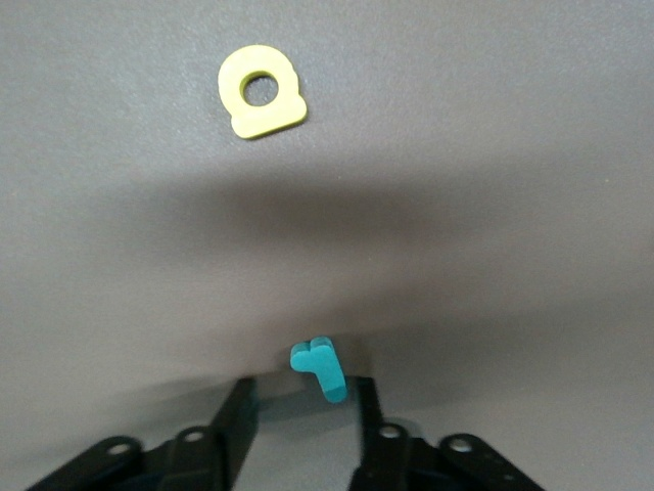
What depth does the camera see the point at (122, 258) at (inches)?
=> ~5.4 inches
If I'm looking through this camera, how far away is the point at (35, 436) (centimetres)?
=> ~15.2 centimetres
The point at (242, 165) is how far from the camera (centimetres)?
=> ~13.4 centimetres
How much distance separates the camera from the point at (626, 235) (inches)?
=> ~6.0 inches
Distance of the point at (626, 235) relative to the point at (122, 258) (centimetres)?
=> ~19.0 centimetres
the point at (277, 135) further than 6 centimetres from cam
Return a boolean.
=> true
